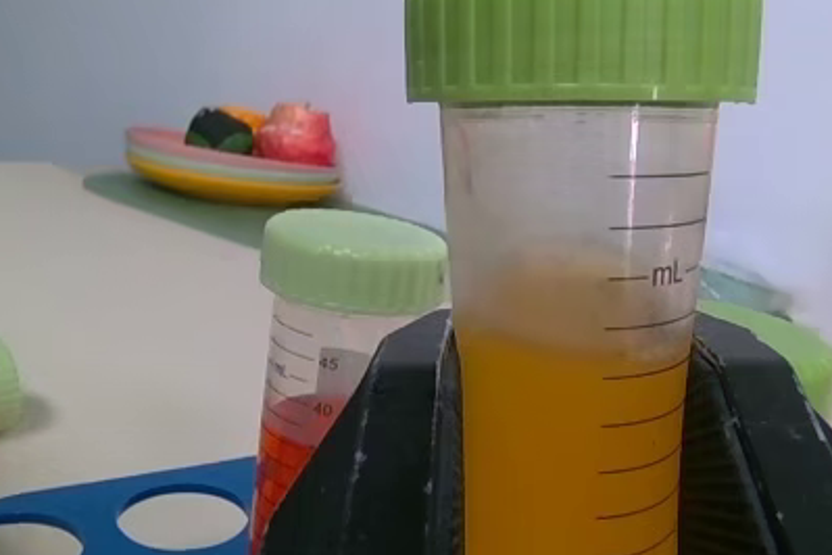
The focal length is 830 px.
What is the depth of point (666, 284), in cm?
7.6
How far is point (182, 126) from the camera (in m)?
0.91
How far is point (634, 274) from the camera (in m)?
0.07
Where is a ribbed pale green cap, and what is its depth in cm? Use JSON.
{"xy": [561, 23], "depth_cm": 6.7}
